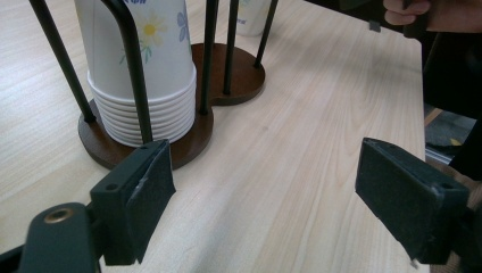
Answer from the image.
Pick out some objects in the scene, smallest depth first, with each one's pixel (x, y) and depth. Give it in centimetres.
- white paper cup: [161, 25]; 13.1 cm
- brown wooden cup holder: [248, 81]; 26.4 cm

